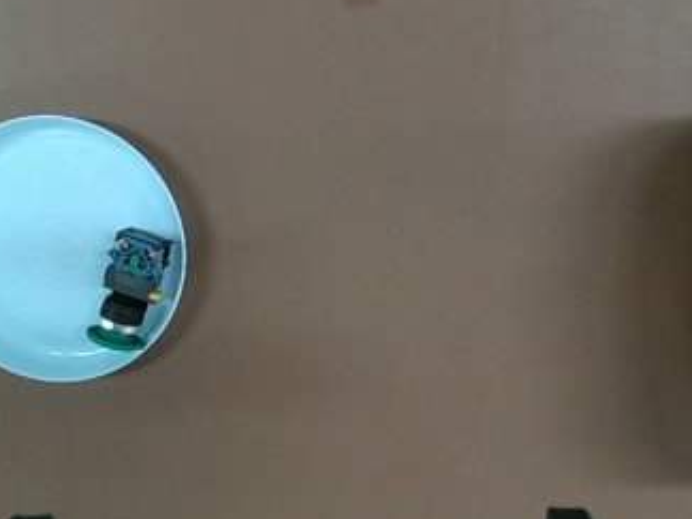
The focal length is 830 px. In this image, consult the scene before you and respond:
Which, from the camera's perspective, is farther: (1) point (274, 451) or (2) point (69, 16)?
(1) point (274, 451)

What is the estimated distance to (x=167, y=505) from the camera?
0.615 meters

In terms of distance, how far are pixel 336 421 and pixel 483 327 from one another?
4.87 inches

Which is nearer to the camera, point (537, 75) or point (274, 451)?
point (537, 75)

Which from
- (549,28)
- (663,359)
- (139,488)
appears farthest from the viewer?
(139,488)

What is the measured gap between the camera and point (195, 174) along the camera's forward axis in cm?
56.8

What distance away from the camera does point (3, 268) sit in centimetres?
58.8

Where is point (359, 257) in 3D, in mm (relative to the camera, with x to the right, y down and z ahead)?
(10, -2, 570)

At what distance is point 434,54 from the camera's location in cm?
54.1

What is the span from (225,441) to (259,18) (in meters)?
0.298

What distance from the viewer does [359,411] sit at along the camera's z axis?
59.1cm

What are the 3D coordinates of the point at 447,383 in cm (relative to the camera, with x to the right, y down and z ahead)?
(7.1, 8.6, 58.2)

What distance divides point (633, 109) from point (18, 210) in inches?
16.77

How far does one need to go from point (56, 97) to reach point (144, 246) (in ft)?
0.401

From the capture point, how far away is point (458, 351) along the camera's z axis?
577mm

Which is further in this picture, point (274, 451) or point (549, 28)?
point (274, 451)

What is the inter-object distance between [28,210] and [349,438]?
0.907 ft

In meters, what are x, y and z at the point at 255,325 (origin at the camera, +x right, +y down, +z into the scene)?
(-0.063, 0.046, 0.585)

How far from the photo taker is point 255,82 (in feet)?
1.815

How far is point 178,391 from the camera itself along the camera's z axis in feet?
1.962

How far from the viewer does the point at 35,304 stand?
0.591 m

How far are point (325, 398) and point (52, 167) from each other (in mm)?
249

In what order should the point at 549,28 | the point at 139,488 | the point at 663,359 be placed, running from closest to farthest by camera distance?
the point at 549,28 < the point at 663,359 < the point at 139,488
